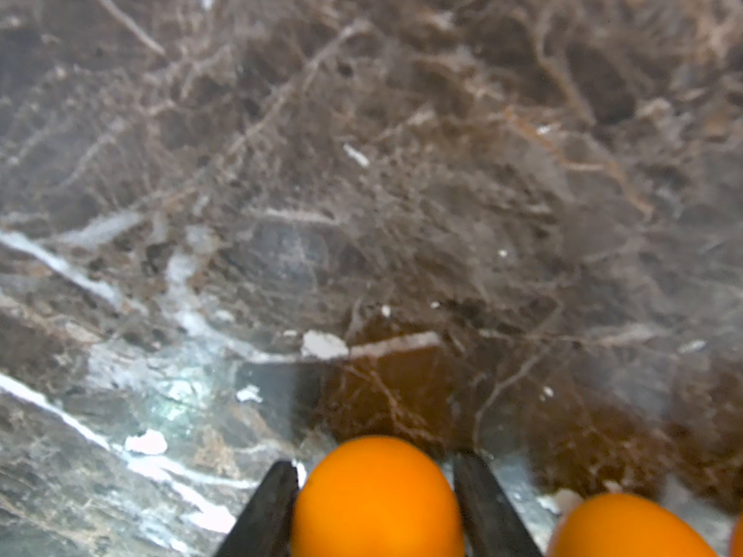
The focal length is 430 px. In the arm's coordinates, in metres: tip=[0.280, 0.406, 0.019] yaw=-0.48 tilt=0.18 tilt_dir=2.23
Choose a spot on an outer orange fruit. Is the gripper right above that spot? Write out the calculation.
Outer orange fruit: at (377, 538)
Spot straight below the gripper: (380, 483)
Gap right in the image ≈ 0.003 m
Gap up in the image ≈ 0.010 m (as if seen from straight overhead; perspective puts the point's pixel below the landing spot)
Image right, in the arm's axes = (cos(yaw), sin(yaw)) = (cos(-0.48), sin(-0.48)) = (0.887, -0.462)
Image up, in the arm's axes = (-sin(yaw), cos(yaw)) = (0.462, 0.887)
Move = gap right × image right + gap up × image up = 0.003 × (0.887, -0.462) + 0.010 × (0.462, 0.887) = (0.007, 0.007) m
Goal = tip + move = (0.280, 0.406) + (0.007, 0.007) = (0.287, 0.413) m
Distance to move = √(0.007² + 0.007²) = 0.010 m
Lined up (within 0.02 m)? 0.010 < 0.02, so yes
